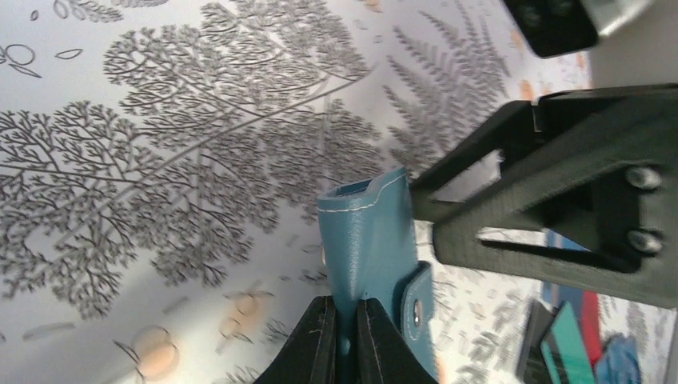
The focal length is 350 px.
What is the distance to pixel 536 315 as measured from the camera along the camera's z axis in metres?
0.231

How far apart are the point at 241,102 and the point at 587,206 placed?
0.149 metres

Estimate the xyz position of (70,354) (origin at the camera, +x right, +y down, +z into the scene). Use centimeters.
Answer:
(-7.2, 4.4, 9.2)

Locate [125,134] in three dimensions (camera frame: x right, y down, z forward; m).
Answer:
(-0.066, -0.017, 0.106)

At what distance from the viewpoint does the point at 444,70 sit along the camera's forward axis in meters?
0.208

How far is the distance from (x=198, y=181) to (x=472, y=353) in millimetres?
169

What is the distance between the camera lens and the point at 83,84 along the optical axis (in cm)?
10.1

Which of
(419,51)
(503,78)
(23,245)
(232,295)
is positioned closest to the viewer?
(23,245)

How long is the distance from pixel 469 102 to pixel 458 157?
0.077 meters

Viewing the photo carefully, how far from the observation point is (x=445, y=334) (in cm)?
17.9

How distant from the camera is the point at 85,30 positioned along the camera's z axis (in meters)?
0.103

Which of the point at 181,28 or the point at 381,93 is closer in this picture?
the point at 181,28

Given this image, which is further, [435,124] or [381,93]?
[435,124]

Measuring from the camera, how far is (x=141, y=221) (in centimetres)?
10.5

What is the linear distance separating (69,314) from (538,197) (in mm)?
141

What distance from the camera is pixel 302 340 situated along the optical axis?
0.068 meters

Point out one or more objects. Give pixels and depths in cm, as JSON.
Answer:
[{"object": "card holder", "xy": [372, 240], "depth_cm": 9.4}]

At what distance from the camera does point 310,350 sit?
0.214 ft
